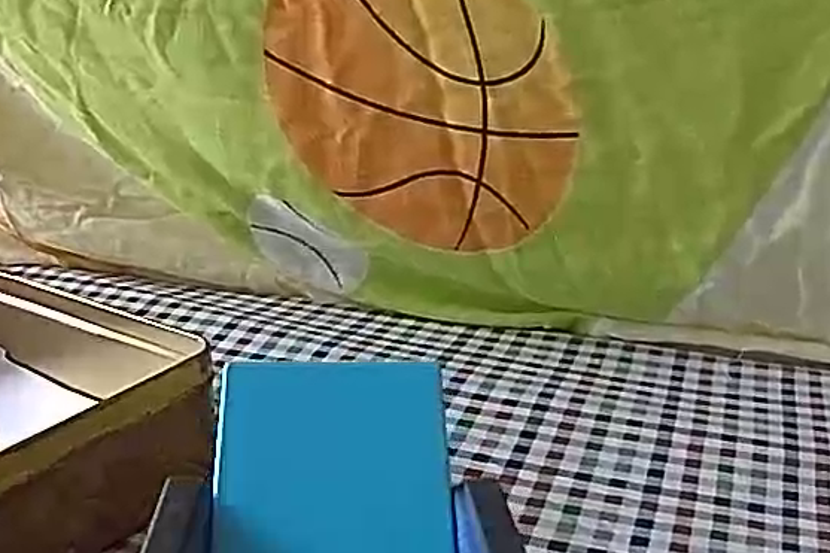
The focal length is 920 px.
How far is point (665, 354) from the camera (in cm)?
44.1
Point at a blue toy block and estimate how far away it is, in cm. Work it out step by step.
Location: (334, 522)
Opposite edges: (213, 529), (453, 529)
Size in pixels = 453 − 213 = 240 px
Physical size ≈ 3.0 cm
Distance from the camera = focal length × physical size ÷ size in pixels = 920 × 3.0 ÷ 240 = 11.5 cm
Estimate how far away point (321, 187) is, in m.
0.459
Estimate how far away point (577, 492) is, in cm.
32.8
